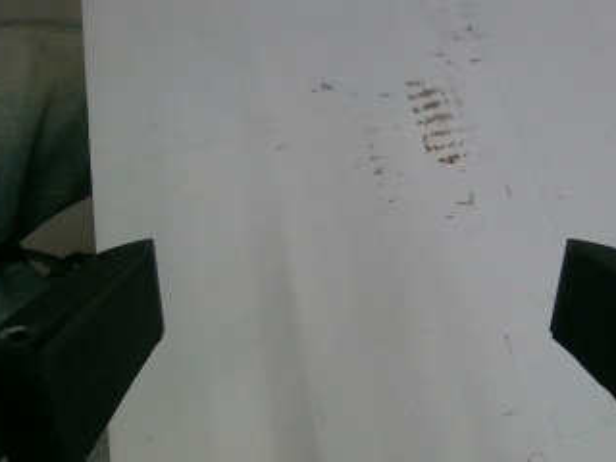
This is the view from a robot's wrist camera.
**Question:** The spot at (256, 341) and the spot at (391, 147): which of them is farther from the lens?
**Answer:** the spot at (391, 147)

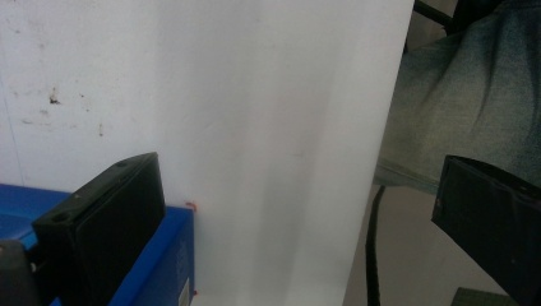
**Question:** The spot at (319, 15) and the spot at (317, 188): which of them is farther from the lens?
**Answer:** the spot at (317, 188)

